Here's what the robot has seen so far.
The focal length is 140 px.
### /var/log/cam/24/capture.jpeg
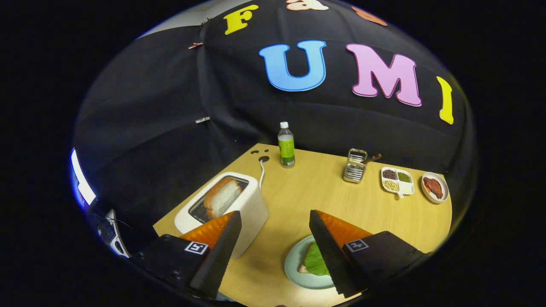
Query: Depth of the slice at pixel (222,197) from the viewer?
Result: 24.8 cm from the camera.
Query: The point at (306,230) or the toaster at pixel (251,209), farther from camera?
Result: The point at (306,230).
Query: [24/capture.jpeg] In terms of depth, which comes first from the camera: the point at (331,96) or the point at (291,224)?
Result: The point at (291,224) is in front.
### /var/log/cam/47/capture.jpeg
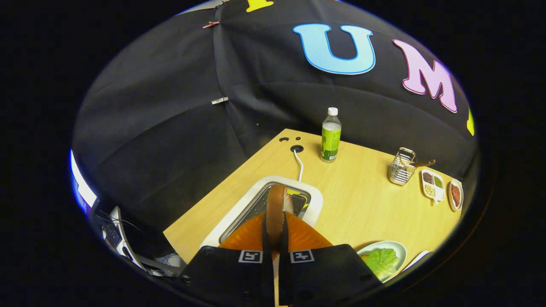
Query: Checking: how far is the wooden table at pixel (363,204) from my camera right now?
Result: 31.5 cm, roughly.
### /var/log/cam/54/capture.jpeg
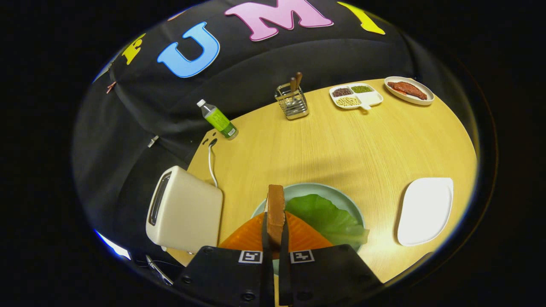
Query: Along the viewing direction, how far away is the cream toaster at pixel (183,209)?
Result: I'd say 21.4 cm.
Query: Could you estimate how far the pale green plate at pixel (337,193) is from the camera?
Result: 21.1 cm, roughly.
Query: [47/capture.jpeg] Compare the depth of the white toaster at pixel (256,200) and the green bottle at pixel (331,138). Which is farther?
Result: The green bottle, I'd say.
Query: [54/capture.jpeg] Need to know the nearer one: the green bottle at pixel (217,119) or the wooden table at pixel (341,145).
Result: That's the wooden table.
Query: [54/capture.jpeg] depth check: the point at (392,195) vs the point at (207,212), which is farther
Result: The point at (207,212) is further away.
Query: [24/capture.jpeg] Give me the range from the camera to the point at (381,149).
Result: It's 54.3 cm away.
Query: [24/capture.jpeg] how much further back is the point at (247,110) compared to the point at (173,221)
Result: That's about 41.7 cm.
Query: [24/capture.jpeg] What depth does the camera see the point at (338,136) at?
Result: I'd say 62.9 cm.
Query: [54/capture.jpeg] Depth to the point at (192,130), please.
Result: Approximately 77.2 cm.
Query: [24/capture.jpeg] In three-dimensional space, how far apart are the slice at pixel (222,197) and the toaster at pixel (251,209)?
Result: About 7.0 cm.
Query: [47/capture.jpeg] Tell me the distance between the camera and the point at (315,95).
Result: It's about 54.5 cm away.
